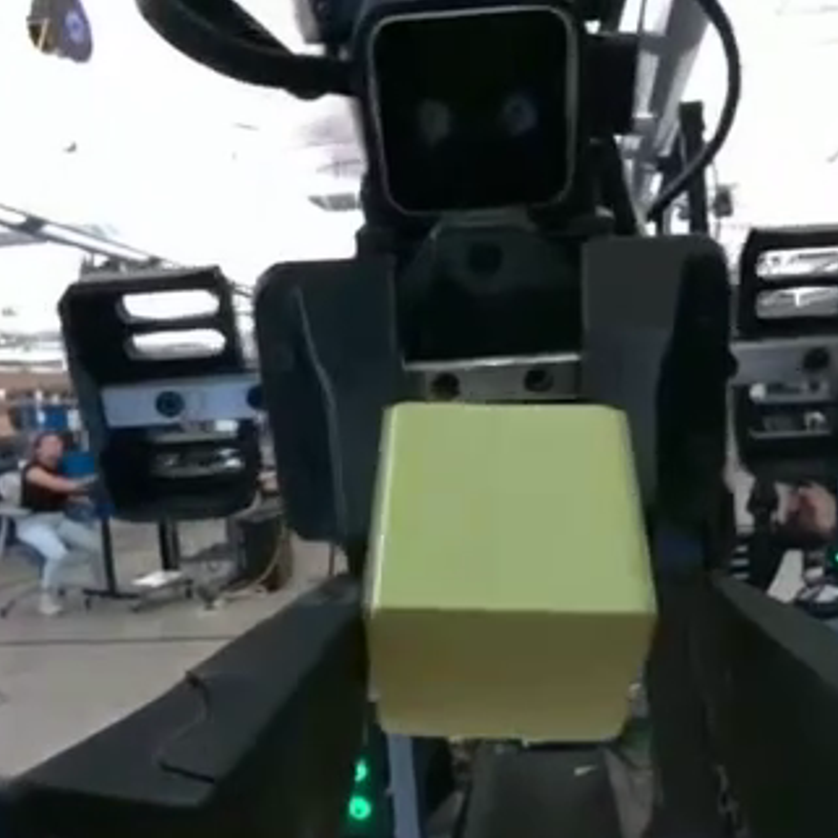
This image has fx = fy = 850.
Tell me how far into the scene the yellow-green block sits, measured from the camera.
10.6 centimetres
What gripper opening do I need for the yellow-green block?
3.5 centimetres
